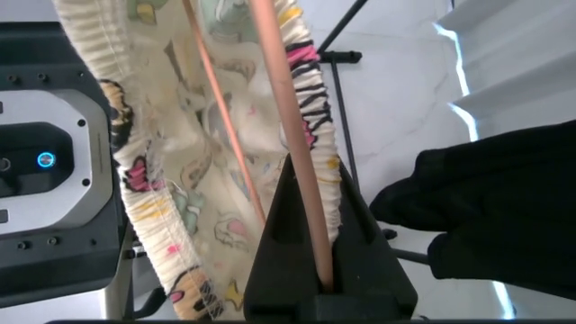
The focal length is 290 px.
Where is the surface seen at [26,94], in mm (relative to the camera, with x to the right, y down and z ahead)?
(-259, -68, 288)

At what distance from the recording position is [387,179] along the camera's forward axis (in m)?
1.184

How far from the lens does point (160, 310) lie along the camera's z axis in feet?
2.453

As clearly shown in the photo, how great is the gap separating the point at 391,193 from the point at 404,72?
30.34 inches

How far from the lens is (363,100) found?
1203 mm

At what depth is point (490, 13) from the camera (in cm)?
125.2

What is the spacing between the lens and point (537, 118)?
1.128 meters

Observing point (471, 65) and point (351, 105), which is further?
point (471, 65)

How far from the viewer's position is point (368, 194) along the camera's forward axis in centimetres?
115.2

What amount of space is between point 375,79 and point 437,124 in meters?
0.360

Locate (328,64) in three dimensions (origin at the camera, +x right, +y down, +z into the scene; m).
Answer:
(0.171, -0.395, 1.172)

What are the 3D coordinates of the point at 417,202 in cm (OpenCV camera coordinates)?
(28.7, 8.6, 63.2)

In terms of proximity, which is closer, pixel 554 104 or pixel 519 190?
pixel 519 190

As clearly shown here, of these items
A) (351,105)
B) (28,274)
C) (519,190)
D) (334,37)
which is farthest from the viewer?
(351,105)

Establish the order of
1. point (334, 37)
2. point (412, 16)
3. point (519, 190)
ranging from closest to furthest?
point (519, 190) → point (334, 37) → point (412, 16)

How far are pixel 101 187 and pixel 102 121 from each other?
71 mm

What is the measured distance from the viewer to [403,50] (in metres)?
1.311

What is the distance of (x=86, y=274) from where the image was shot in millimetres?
280

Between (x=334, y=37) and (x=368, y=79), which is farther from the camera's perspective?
(x=368, y=79)

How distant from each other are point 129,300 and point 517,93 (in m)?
1.460

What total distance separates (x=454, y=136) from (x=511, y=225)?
3.488ft

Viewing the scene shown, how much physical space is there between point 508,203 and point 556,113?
3.168 feet

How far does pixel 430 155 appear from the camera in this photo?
2.400 feet
